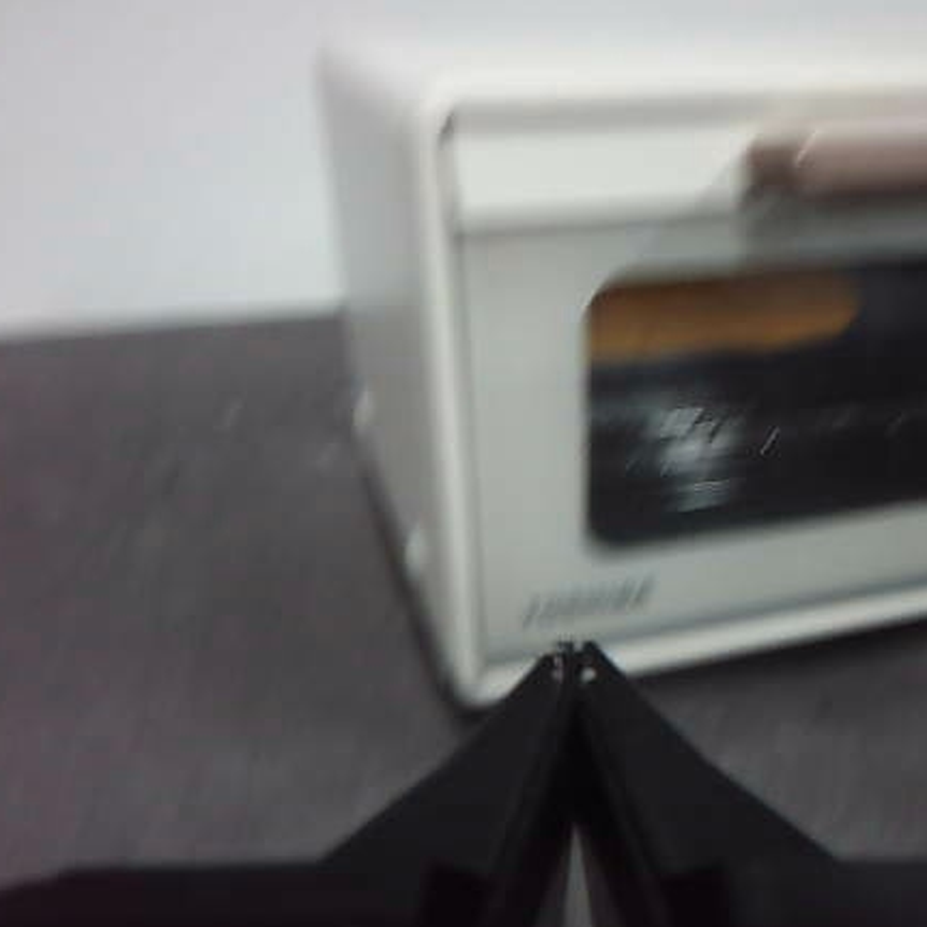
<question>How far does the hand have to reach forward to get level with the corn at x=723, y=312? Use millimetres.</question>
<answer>About 153 millimetres.</answer>
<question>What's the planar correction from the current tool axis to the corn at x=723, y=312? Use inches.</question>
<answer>Right: 1.5 inches and up: 0.9 inches.</answer>
